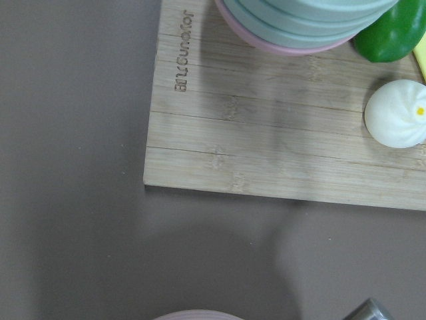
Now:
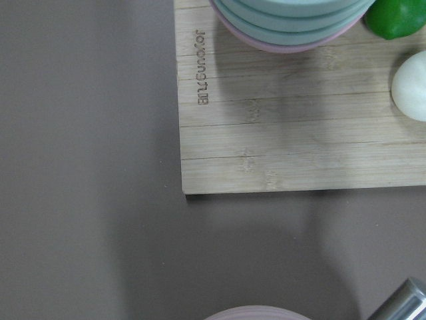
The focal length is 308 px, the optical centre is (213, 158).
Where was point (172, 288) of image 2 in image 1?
[114, 283]
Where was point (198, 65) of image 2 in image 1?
[181, 48]
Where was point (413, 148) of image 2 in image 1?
[374, 170]
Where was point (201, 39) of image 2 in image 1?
[188, 20]
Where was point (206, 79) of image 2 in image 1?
[186, 65]
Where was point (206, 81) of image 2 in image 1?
[186, 67]
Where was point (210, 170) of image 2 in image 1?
[176, 162]
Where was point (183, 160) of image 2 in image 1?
[149, 147]
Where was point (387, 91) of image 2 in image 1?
[361, 112]
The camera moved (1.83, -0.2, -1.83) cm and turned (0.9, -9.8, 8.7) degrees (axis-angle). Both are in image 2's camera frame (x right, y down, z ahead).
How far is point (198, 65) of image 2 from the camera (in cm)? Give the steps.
In image 1: (181, 48)
Lens distortion: small
Without the rotation = (181, 48) rotated by (-0.9, 9.8, -8.7) degrees = (218, 56)
Disparity in x = 218 - 198 = 20 px
Pixels from centre = 218 - 213 = 5 px
Depth = (focal length × move right - pixels from centre × move ahead) / disparity = (308 × 1.83 - 5 × (-1.83)) / 20 = (563.64 - (-9.15)) / 20 = 572.79 / 20 = 28.6 cm
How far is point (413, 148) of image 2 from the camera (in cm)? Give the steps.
In image 1: (374, 170)
Lens distortion: small
Without the rotation = (374, 170) rotated by (-0.9, 9.8, -8.7) degrees = (449, 145)
Disparity in x = 449 - 413 = 36 px
Pixels from centre = 449 - 213 = 236 px
Depth = (focal length × move right - pixels from centre × move ahead) / disparity = (308 × 1.83 - 236 × (-1.83)) / 36 = (563.64 - (-431.88)) / 36 = 995.52 / 36 = 27.7 cm
